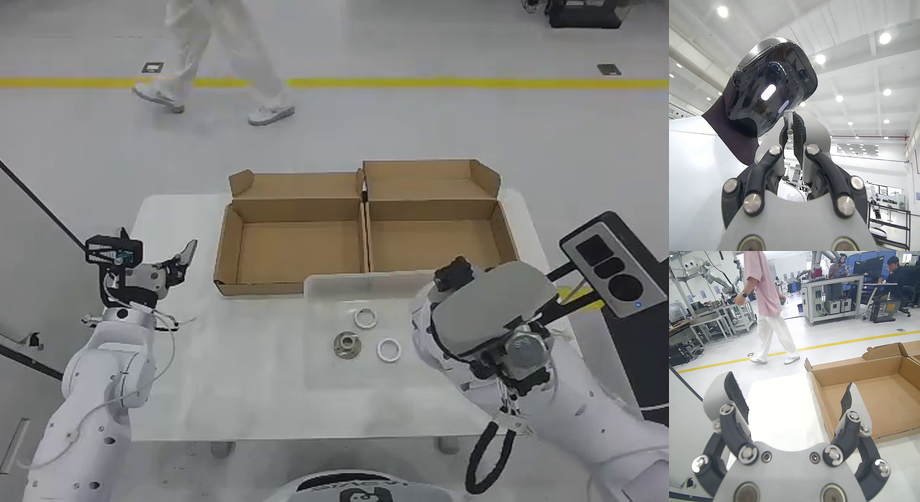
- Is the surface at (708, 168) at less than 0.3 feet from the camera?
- no
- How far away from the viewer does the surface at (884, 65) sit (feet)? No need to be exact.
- 13 feet
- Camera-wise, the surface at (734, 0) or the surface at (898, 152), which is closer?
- the surface at (734, 0)
